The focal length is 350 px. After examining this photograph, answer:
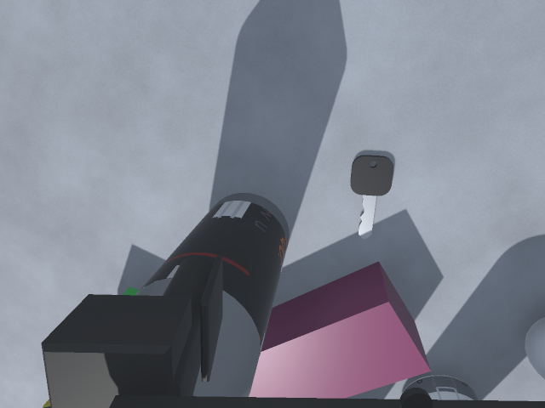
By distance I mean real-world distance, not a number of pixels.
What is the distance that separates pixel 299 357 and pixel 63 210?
0.635 ft

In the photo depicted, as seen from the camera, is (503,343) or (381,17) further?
(503,343)

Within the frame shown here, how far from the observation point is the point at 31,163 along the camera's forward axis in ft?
0.80

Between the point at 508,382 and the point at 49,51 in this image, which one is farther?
the point at 508,382

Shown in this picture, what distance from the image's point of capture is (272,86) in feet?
0.65

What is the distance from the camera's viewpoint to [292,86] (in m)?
0.20

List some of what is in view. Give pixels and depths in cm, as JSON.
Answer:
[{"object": "bottle", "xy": [245, 286], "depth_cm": 14.2}, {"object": "key", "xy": [370, 186], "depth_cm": 20.7}, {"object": "block", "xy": [340, 341], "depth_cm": 20.1}]

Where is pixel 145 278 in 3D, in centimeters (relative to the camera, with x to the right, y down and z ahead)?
(-9.6, 5.6, 26.2)

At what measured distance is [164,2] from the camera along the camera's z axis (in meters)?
0.19

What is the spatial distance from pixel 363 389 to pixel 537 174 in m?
0.16

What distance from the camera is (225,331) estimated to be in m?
0.12

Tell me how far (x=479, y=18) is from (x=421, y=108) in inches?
1.90

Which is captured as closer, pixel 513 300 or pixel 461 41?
pixel 461 41

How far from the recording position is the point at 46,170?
0.796 feet

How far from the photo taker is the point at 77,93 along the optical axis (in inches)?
8.64

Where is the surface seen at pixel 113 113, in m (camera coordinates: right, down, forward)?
(-0.100, -0.057, 0.220)

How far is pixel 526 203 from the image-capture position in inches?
7.86
